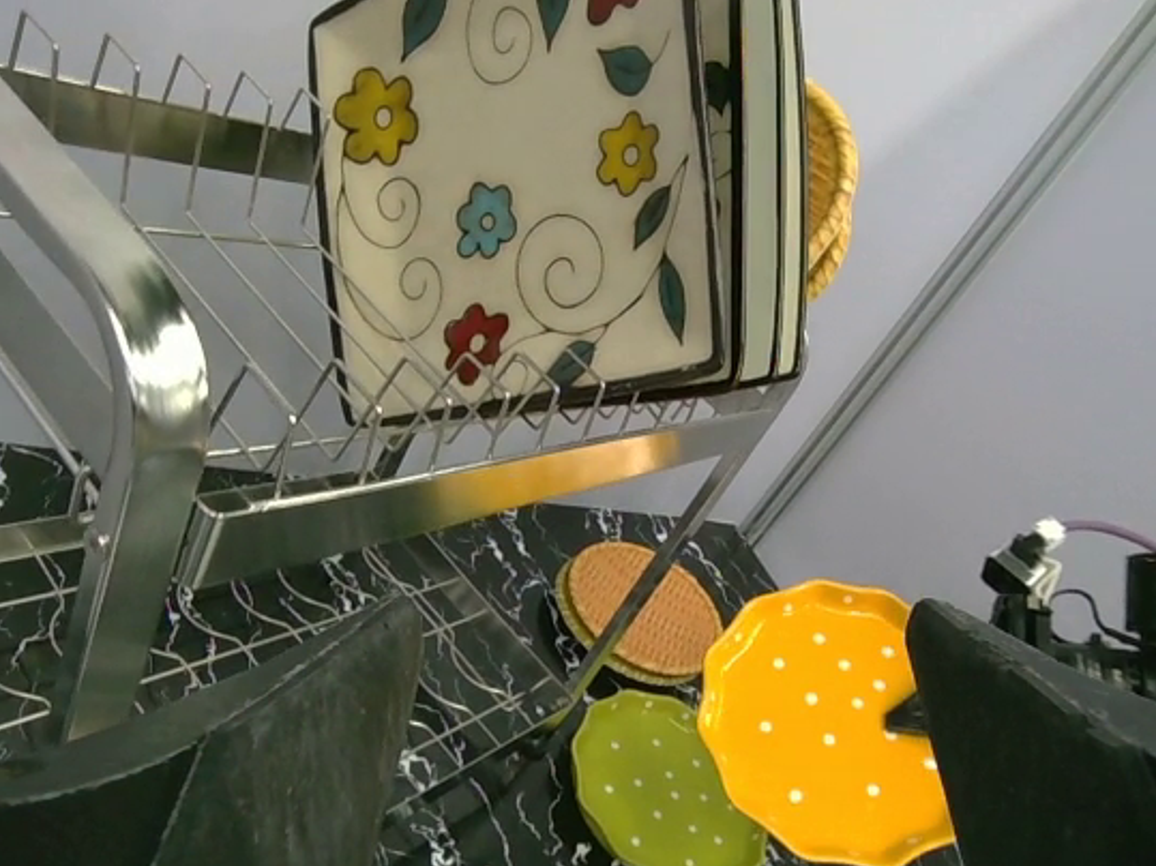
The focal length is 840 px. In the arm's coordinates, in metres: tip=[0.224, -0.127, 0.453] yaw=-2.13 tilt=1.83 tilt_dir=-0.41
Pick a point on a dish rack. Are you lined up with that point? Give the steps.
Dish rack: pixel (200, 378)
Going straight down, the gripper lands: below the picture
Offset right in the picture ≈ -0.110 m
Offset up in the picture ≈ 0.080 m
Picture right, in the arm's axes = (cos(yaw), sin(yaw)) = (cos(-2.13), sin(-2.13)) = (-0.531, -0.848)
Picture up, in the arm's axes = (-sin(yaw), cos(yaw)) = (0.848, -0.531)
Move = offset right * picture right + offset up * picture up = -0.110 * (-0.531, -0.848) + 0.080 * (0.848, -0.531) = (0.126, 0.051) m
Target = tip + move = (0.224, -0.127) + (0.126, 0.051) = (0.350, -0.076) m
Distance to move = sqrt(0.126^2 + 0.051^2) = 0.136 m
Lined up (within 0.02 m)? 0.136 >= 0.02, so no
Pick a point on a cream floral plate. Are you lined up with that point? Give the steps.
Cream floral plate: pixel (515, 191)
Going straight down, the gripper lands: below the picture
Offset right in the picture ≈ -0.073 m
Offset up in the picture ≈ 0.293 m
Picture right, in the arm's axes = (cos(yaw), sin(yaw)) = (cos(-2.13), sin(-2.13)) = (-0.531, -0.848)
Picture up, in the arm's axes = (-sin(yaw), cos(yaw)) = (0.848, -0.531)
Move = offset right * picture right + offset up * picture up = -0.073 * (-0.531, -0.848) + 0.293 * (0.848, -0.531) = (0.287, -0.094) m
Target = tip + move = (0.224, -0.127) + (0.287, -0.094) = (0.511, -0.221) m
Distance to move = sqrt(0.287^2 + (-0.094)^2) = 0.302 m
Lined up (within 0.02 m)? 0.302 >= 0.02, so no
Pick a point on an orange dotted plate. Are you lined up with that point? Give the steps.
Orange dotted plate: pixel (805, 674)
Going straight down, the gripper lands: below the picture
Offset right in the picture ≈ 0.228 m
Offset up in the picture ≈ 0.310 m
Picture right, in the arm's axes = (cos(yaw), sin(yaw)) = (cos(-2.13), sin(-2.13)) = (-0.531, -0.848)
Picture up, in the arm's axes = (-sin(yaw), cos(yaw)) = (0.848, -0.531)
Move = offset right * picture right + offset up * picture up = 0.228 * (-0.531, -0.848) + 0.310 * (0.848, -0.531) = (0.142, -0.358) m
Target = tip + move = (0.224, -0.127) + (0.142, -0.358) = (0.366, -0.485) m
Distance to move = sqrt(0.142^2 + (-0.358)^2) = 0.385 m
Lined up (within 0.02 m)? 0.385 >= 0.02, so no
